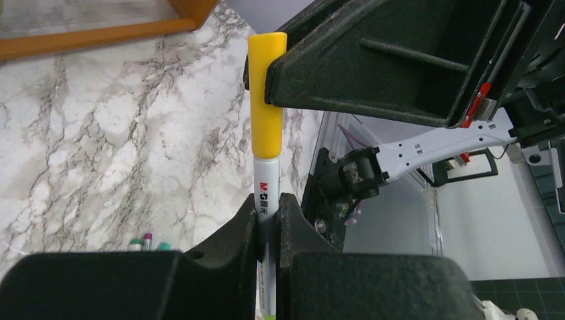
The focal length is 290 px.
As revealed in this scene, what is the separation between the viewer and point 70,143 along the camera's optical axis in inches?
12.97

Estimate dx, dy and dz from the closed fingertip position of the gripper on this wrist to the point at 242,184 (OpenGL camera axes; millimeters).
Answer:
(-64, -16, -327)

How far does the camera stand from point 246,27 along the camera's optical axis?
63.9 cm

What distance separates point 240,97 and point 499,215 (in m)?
2.408

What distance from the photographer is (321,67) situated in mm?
94

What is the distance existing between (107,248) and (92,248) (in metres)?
0.014

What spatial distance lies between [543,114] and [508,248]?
2122 mm

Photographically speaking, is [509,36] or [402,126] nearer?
[509,36]

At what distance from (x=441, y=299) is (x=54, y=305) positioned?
1.61 inches

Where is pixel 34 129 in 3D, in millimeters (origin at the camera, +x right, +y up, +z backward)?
(-274, 38, -312)

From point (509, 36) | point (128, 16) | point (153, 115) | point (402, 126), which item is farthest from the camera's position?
point (402, 126)

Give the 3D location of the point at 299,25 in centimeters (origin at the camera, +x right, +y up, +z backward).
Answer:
(0.5, 4.8, -9.9)

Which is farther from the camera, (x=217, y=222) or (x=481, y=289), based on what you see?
(x=481, y=289)

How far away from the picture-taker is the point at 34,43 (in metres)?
0.319

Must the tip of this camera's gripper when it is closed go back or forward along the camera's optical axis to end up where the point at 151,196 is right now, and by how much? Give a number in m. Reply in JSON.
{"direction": "forward", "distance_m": 0.222}

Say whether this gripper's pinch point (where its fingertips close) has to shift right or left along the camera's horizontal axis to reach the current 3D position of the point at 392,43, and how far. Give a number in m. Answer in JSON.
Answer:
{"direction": "right", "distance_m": 0.046}

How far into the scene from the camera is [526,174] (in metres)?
2.214

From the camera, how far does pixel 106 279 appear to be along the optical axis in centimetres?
3.2

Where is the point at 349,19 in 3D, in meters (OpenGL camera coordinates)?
(0.020, 0.045, -0.091)

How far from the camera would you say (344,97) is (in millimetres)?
105

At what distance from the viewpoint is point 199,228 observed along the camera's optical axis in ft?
1.310

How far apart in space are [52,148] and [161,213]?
0.139 meters

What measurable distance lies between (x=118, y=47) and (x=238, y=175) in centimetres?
25.8

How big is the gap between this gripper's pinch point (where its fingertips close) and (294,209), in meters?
0.033

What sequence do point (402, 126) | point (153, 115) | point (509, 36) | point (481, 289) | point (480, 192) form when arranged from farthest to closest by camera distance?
1. point (480, 192)
2. point (481, 289)
3. point (402, 126)
4. point (153, 115)
5. point (509, 36)

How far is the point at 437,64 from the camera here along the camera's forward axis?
0.111m

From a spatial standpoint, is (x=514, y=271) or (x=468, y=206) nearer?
(x=514, y=271)
